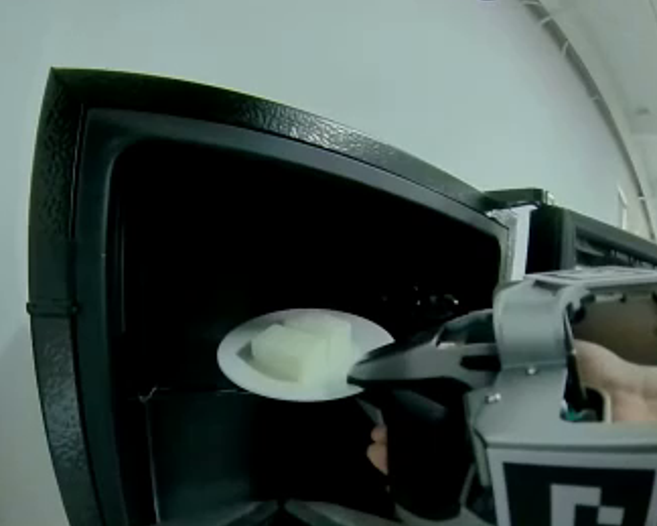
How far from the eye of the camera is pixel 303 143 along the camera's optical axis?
17.6 cm

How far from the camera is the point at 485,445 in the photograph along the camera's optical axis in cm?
10.1

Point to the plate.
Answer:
[240, 366]

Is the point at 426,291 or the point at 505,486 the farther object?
the point at 426,291

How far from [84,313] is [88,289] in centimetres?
1.2

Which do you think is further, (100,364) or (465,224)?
(465,224)

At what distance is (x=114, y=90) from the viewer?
4.87 inches

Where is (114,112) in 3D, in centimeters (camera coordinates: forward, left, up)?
(12.4, 9.5, 7.7)

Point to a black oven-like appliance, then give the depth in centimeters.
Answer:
[69,301], 11.0 centimeters

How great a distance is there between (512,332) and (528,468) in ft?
0.187

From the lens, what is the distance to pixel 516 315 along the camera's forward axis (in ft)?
0.418

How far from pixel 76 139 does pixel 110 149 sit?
0.66 inches

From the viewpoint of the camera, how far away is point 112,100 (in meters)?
0.123

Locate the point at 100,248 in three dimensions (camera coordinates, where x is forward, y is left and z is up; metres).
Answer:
(0.121, 0.103, 0.012)

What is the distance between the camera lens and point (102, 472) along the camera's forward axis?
0.356 ft

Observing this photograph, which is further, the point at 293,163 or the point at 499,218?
the point at 499,218

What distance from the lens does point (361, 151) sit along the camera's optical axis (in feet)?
0.651

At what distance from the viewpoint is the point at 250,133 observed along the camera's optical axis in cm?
16.0

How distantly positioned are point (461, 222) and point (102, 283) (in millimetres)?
257
